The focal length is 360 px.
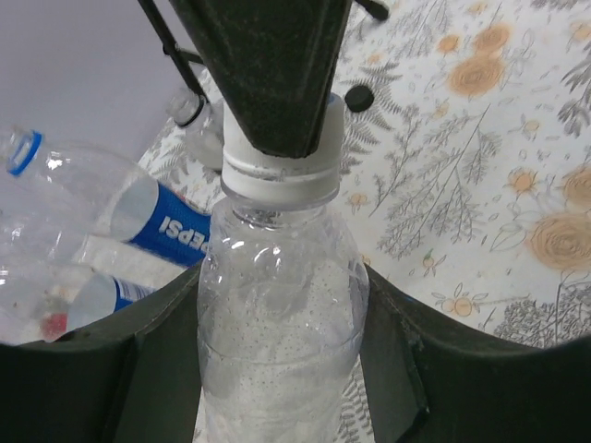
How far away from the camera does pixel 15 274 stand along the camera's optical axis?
0.683 feet

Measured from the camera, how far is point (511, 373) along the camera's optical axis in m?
0.045

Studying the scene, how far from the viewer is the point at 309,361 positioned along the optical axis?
0.098m

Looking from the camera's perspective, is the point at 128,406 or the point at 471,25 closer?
the point at 128,406

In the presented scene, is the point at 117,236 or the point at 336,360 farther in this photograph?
the point at 117,236

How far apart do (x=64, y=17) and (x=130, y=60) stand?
0.326 ft

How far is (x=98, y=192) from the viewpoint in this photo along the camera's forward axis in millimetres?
239

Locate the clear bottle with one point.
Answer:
(282, 305)

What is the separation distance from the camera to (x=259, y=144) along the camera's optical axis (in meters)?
0.079

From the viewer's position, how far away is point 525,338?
22.5 cm

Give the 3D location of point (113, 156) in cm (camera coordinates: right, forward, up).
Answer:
(-12.2, 25.2, 4.8)

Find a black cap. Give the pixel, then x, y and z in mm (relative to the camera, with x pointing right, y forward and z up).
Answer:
(360, 97), at (76, 378, 134)

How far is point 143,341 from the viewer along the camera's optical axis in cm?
7.3

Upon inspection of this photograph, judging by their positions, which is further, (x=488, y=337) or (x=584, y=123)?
(x=584, y=123)

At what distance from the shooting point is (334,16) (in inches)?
2.38

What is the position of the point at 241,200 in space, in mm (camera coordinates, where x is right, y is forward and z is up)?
(-12, 90, 6)

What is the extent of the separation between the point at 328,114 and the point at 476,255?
224 mm

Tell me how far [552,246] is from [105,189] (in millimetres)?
300

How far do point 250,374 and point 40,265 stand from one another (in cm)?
18.8
